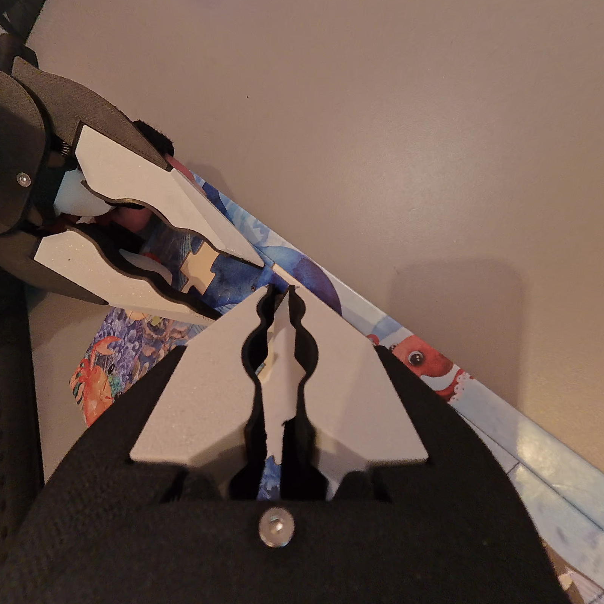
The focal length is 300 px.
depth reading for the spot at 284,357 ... 15.9 cm
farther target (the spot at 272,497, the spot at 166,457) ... the spot at 272,497
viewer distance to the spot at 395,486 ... 5.8 cm
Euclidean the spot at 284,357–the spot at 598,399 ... 11.8 cm
